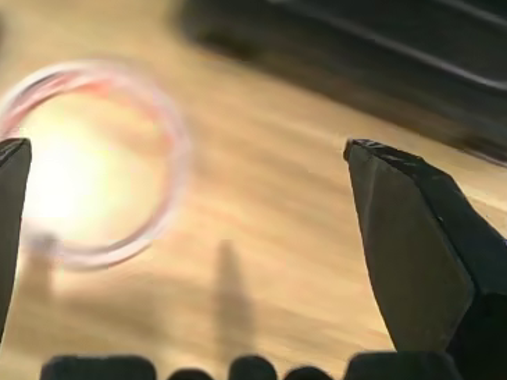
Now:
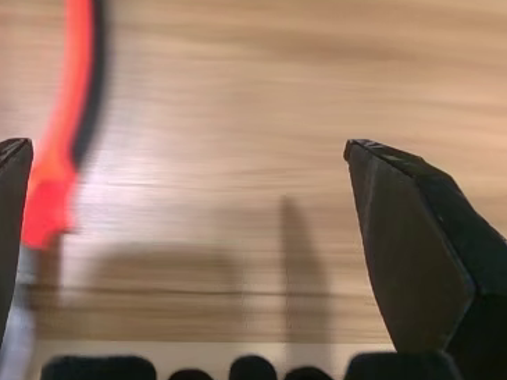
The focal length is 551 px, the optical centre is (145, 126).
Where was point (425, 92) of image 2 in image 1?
[208, 202]
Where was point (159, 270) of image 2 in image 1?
out of view
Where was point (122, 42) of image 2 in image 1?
out of view
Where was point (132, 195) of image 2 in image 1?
out of view
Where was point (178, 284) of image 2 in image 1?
out of view
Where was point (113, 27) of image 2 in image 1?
out of view
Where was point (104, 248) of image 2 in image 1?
out of view
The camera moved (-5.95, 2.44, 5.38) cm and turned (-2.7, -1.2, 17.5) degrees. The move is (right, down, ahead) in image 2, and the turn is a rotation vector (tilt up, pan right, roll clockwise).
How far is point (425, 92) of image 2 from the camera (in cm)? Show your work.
Same point in image 1: (208, 202)
Lens distortion: small
Without the rotation = (208, 202) rotated by (2.7, 1.2, -17.5) degrees = (235, 152)
Shift in x = 235 − 425 = -190 px
Pixels from centre = 235 − 145 = 90 px
Depth = (focal length × move right − pixels from centre × move ahead) / shift = (551 × (-5.95) − 90 × 5.38) / (-190) = (-3278.45 − 484.2) / (-190) = -3762.65 / (-190) = 19.8 cm
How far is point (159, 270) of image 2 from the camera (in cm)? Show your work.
Same point in image 1: out of view, so can't triangulate
Depth ≈ 17.5 cm
